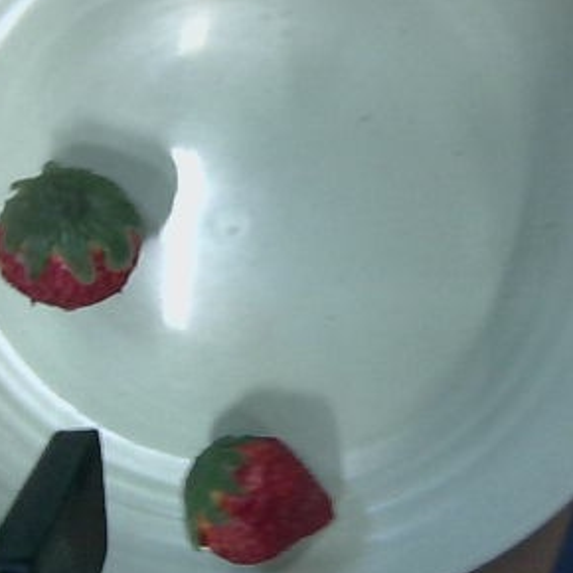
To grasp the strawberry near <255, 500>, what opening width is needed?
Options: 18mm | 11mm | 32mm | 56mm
32mm

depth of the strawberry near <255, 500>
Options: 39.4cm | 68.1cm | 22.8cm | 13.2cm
22.8cm

